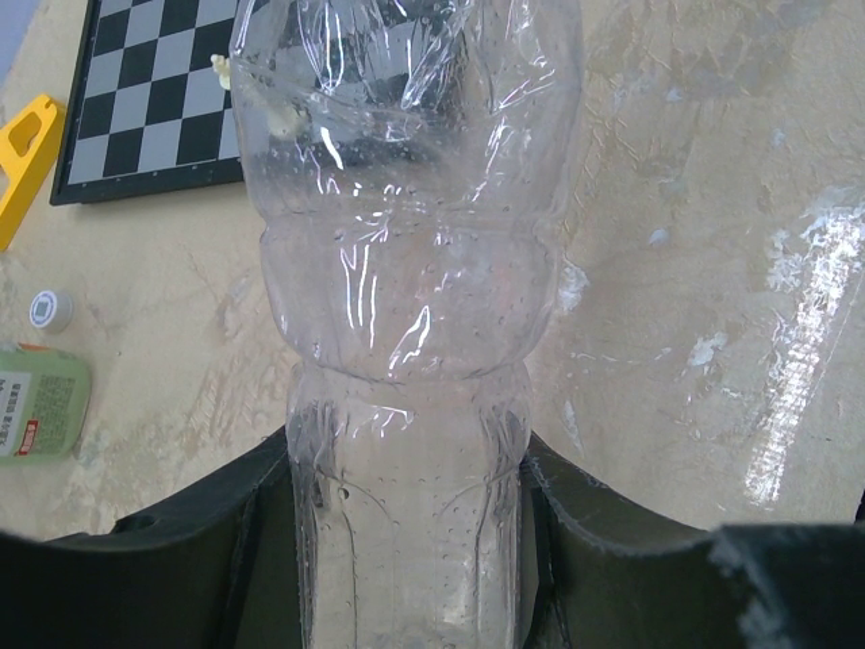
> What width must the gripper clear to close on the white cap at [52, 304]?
0.031 m.
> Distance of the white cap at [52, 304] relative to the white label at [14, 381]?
0.085 m.
